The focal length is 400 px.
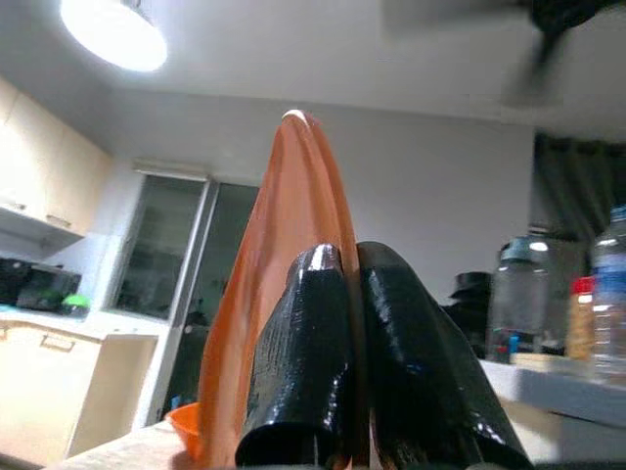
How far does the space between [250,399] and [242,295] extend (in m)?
0.154

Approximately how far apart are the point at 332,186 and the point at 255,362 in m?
0.045

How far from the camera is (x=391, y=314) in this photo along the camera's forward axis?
0.065 m

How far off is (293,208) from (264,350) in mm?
107

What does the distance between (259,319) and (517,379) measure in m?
0.290

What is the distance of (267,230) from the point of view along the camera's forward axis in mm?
190

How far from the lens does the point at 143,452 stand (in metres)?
0.588

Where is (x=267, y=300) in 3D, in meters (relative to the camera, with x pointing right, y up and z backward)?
(-0.023, -0.034, -0.192)

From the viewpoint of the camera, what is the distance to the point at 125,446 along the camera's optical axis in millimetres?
601

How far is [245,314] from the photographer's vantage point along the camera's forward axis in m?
0.211

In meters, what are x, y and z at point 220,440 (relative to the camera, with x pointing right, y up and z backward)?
(-0.051, -0.114, -0.215)

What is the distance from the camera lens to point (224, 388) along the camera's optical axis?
8.70 inches

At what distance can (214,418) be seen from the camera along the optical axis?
0.727ft

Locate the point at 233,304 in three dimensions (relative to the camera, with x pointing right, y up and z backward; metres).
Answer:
(-0.045, -0.041, -0.222)

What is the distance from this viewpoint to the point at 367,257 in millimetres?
81

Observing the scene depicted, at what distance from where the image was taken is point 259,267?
0.198 meters
